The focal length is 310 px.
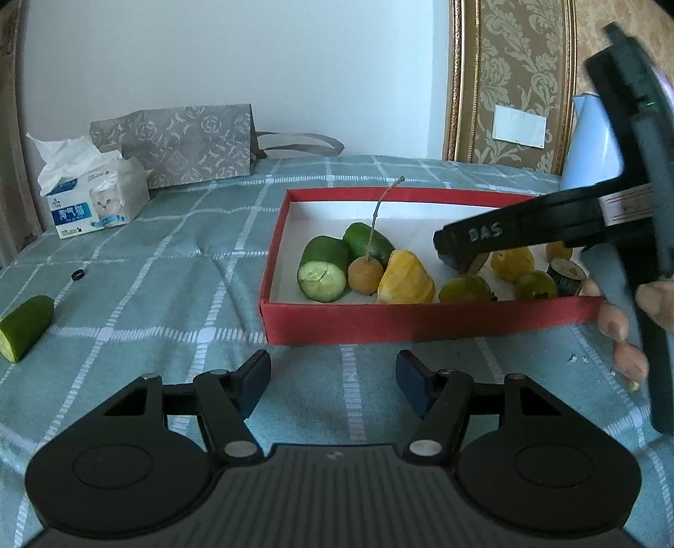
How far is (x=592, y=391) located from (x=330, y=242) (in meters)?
0.215

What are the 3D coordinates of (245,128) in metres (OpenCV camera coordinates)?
(-0.137, -0.235, 0.433)

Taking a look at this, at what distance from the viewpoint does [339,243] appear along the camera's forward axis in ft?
0.750

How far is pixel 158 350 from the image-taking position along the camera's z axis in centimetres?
17.8

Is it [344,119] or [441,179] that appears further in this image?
[344,119]

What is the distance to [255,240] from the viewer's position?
300 mm

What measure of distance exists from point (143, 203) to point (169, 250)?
0.177 metres

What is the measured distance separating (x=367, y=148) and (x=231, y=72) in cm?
39.7

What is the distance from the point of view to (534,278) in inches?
7.68

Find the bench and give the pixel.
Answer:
(168,274)

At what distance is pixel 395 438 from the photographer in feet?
0.449

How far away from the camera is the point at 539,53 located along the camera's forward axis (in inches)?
20.47

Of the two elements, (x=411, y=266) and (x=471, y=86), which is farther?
(x=471, y=86)

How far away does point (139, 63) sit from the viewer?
21.57 inches

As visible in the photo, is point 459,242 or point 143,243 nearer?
point 459,242

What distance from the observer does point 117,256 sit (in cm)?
27.7

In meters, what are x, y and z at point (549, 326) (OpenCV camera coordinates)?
(0.160, 0.034, 0.193)

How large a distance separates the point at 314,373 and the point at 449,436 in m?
0.115
